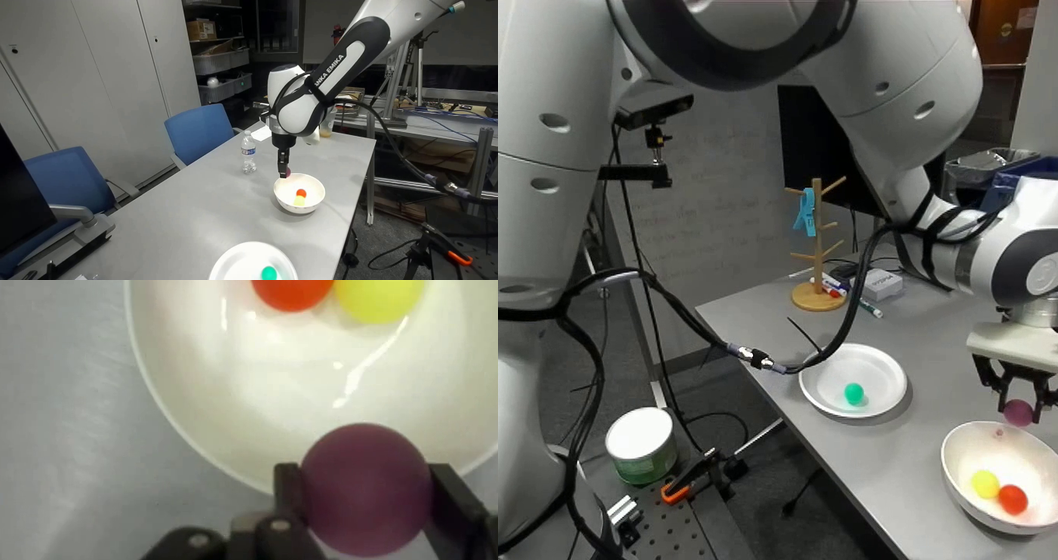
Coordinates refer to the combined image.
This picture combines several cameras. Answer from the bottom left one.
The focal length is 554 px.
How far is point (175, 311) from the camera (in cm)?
25.5
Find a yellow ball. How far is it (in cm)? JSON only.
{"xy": [380, 280], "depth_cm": 23.7}
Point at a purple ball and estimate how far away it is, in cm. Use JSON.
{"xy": [365, 491], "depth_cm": 14.5}
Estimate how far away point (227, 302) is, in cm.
27.5
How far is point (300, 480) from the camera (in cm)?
15.4
